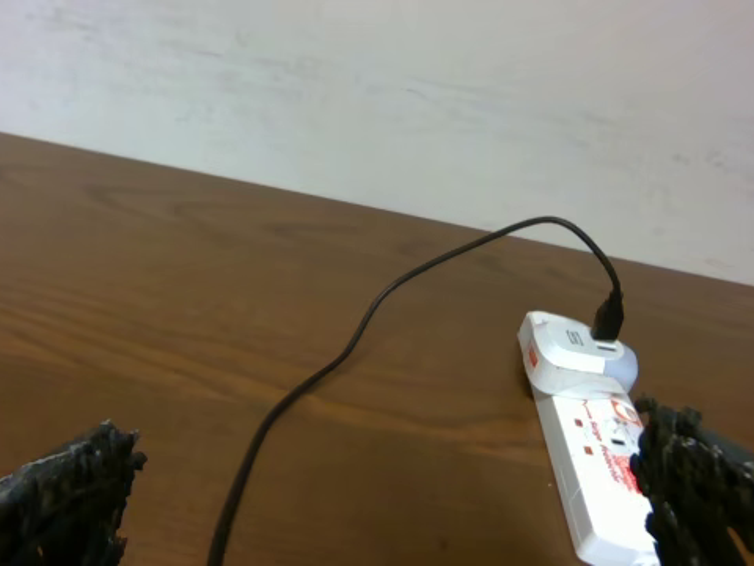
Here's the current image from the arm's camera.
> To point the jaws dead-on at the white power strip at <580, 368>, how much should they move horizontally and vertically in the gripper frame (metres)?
0.133 m to the right; 0.116 m down
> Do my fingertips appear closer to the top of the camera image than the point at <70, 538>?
yes
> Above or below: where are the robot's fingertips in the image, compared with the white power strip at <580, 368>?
below
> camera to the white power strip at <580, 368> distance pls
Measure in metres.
0.326 m
